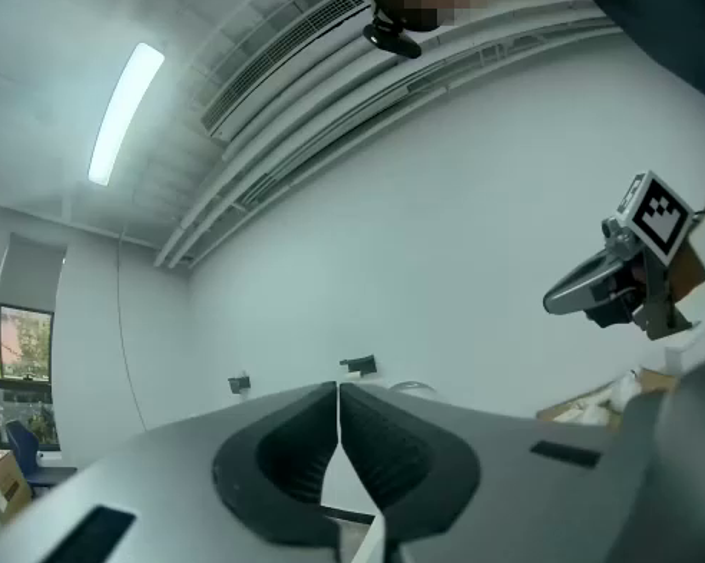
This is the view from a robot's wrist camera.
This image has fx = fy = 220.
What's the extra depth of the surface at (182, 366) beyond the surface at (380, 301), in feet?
3 ft
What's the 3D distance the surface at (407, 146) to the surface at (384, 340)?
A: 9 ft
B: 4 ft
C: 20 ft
B
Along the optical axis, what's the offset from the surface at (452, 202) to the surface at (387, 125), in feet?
1 ft
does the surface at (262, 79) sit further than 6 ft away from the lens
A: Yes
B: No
B
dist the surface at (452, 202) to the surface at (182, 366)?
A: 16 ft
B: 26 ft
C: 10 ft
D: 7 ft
C
